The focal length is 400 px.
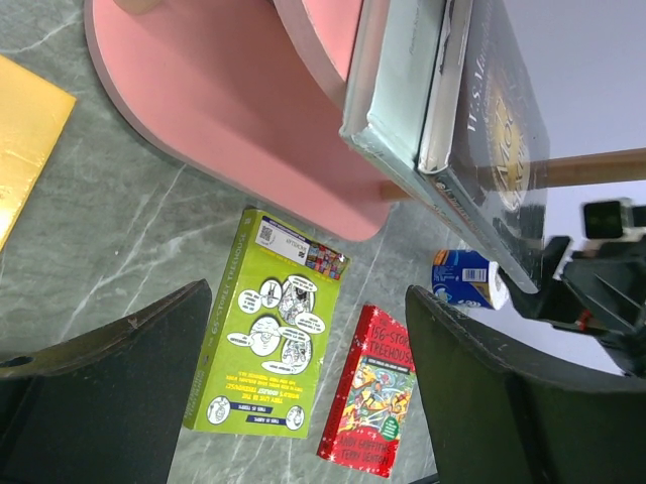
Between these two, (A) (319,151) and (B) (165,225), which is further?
(A) (319,151)

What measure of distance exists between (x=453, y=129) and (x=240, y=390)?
0.280 meters

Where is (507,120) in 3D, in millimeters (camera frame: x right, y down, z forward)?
(123, -82, 259)

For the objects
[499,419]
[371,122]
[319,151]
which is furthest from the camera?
[319,151]

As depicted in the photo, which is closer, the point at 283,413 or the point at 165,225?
the point at 165,225

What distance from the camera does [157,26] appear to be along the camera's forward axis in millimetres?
288

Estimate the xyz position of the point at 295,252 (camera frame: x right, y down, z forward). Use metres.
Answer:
(-0.027, 0.008, 0.401)

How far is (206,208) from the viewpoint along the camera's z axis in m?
0.353

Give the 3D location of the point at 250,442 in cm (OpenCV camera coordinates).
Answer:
(-7.1, 19.7, 39.1)

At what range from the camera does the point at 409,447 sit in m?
0.651

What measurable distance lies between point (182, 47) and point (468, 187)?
242 millimetres

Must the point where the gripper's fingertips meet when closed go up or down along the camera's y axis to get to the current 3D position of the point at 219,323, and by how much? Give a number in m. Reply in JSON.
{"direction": "down", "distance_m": 0.051}

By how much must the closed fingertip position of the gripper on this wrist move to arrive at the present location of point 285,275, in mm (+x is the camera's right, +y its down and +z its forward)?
(-30, 13, 241)

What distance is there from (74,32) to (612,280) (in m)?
0.452

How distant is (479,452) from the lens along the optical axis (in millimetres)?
80

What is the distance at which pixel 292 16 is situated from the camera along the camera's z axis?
0.171m

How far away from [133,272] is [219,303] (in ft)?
0.259

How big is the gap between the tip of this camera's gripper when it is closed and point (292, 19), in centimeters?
11.9

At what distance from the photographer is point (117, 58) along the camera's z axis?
26.7 cm

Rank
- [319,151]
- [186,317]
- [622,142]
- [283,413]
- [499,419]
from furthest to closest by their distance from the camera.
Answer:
[622,142], [319,151], [283,413], [186,317], [499,419]

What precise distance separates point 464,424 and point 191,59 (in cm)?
31.9

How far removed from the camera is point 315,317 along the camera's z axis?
0.420 m

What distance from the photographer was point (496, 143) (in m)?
0.239

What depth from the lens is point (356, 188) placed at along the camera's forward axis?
48.1 cm

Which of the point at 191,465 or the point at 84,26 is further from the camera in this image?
the point at 191,465

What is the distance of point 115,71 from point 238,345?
0.768ft

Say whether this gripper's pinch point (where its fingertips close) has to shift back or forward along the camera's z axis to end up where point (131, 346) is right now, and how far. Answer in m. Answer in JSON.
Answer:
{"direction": "back", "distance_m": 0.060}
